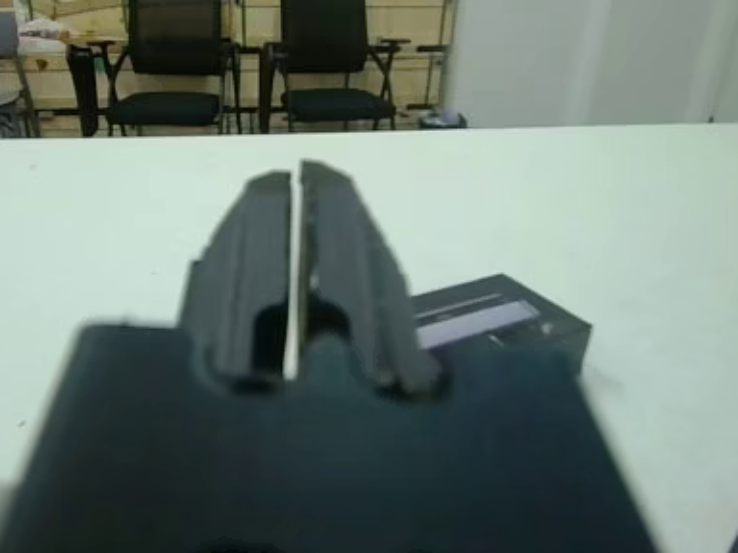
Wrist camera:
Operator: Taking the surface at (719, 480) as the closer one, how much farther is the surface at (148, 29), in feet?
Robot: Around 7.3 feet
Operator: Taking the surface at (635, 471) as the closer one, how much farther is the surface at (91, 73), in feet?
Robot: Around 6.7 feet
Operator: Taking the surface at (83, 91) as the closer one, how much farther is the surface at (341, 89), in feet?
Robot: Around 1.2 feet
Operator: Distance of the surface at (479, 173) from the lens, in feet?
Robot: Around 1.8 feet
